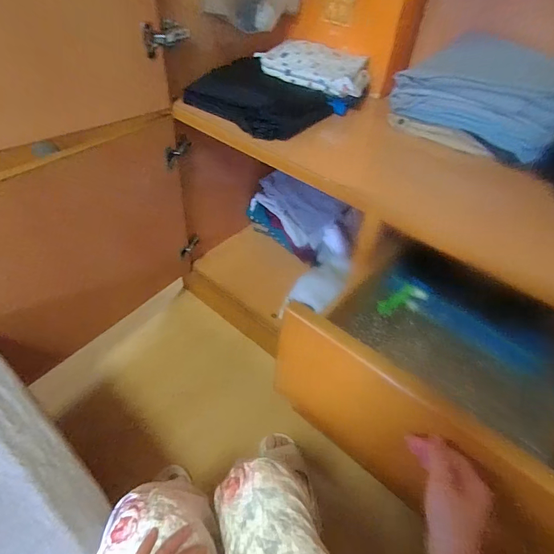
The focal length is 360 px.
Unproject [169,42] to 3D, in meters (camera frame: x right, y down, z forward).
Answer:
(-0.215, -0.470, 0.727)

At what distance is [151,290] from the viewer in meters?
1.108

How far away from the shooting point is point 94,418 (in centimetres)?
96.4

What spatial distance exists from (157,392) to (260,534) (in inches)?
26.45

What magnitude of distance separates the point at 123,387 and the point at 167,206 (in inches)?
20.75

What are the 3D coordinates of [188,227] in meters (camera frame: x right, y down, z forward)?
(-0.275, -0.153, 1.125)

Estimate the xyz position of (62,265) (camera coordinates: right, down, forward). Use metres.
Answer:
(-0.516, -0.028, 0.872)

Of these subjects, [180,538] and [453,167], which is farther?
[453,167]

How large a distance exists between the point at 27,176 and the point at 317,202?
758 millimetres

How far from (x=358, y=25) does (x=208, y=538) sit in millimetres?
1058

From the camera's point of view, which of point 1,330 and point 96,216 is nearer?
point 1,330

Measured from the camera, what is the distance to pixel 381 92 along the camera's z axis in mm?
902

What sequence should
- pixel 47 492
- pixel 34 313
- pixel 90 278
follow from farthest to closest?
pixel 90 278
pixel 34 313
pixel 47 492

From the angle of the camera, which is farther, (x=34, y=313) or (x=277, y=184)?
(x=277, y=184)

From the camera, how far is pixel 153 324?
1155 mm

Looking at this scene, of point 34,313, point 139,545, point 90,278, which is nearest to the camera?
point 139,545

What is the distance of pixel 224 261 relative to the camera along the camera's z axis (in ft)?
4.084

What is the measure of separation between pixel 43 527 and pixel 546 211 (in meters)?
1.016

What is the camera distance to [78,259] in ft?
2.975

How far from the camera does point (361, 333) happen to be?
713 millimetres

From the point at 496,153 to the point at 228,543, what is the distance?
0.801 m

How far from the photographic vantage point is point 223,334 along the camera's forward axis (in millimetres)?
1141

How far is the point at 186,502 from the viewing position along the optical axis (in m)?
0.495
